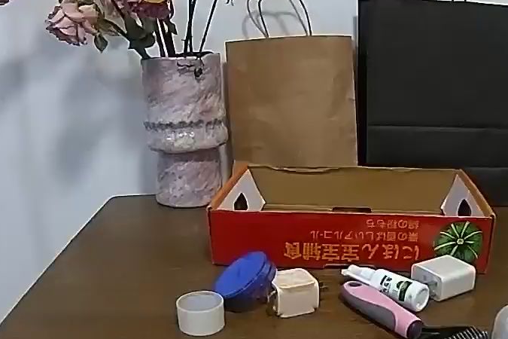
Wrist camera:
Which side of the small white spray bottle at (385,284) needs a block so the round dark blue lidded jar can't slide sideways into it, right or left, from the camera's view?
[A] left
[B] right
A

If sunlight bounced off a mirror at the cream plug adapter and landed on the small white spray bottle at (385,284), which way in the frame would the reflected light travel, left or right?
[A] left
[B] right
B

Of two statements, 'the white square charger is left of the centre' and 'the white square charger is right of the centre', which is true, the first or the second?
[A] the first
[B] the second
B

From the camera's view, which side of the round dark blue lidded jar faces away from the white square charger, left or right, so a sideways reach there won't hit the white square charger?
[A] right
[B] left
B

